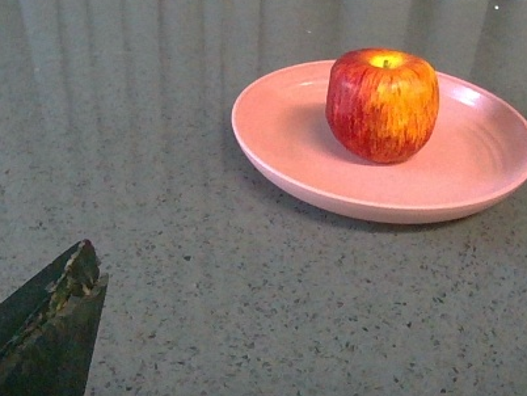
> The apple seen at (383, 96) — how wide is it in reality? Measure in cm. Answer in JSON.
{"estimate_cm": 6.6}
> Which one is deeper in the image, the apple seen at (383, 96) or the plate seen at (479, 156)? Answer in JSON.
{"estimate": "plate"}
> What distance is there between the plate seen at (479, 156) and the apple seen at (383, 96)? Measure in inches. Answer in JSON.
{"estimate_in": 3.7}
